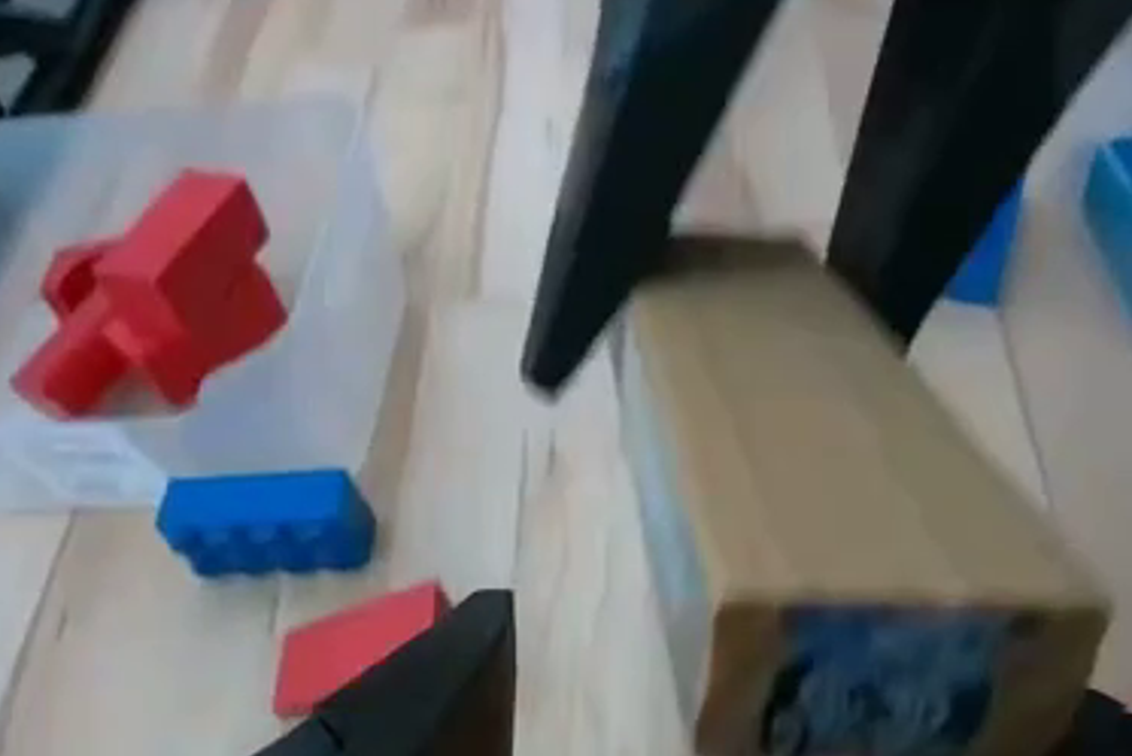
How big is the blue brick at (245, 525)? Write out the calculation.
Real size ≈ 6.9 cm
Opposite edges: (159, 530), (371, 518)
Size in the image = √((371 - 159)² + (530 - 518)²) = 212 px
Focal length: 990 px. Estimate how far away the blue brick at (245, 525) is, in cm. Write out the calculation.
Depth = focal length × real size / size in the image = 990 × 6.9 / 212 = 32.2 cm
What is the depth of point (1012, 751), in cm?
6.6
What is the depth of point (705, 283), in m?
0.101
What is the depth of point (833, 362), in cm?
8.5
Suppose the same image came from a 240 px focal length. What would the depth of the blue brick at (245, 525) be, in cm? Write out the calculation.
Depth = focal length × real size / size in the image = 240 × 6.9 / 212 = 7.8 cm
